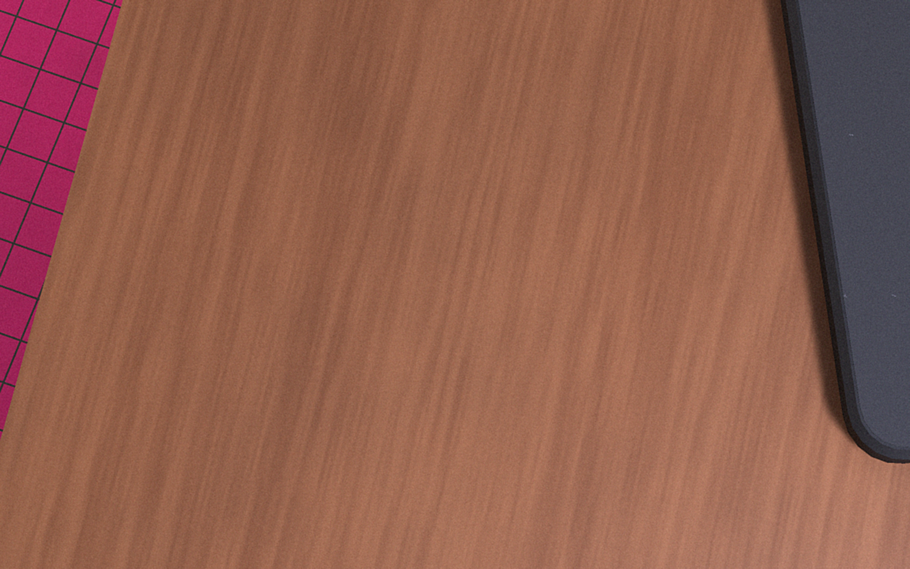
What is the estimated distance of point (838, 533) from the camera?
37.0cm

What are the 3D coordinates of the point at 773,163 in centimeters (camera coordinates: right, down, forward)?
(5.9, -2.2, 38.5)

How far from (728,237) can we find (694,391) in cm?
3.0

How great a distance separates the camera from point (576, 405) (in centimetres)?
37.5

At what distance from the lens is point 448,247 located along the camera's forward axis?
382mm

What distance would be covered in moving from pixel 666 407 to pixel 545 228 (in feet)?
0.130

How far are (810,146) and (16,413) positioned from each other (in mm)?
152

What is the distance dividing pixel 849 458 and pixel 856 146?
2.23 inches

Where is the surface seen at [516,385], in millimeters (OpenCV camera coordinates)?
(11, 18, 376)

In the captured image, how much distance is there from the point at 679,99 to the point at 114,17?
39.7 cm

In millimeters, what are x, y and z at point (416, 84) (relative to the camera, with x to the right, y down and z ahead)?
(-7, -38, 389)

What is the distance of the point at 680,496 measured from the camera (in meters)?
0.372

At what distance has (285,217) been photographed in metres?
0.384

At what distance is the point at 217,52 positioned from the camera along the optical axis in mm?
391

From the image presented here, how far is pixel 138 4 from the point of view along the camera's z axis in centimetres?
39.4

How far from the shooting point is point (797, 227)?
0.383 metres

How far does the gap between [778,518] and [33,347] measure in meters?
0.138

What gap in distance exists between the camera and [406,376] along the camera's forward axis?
0.377 m
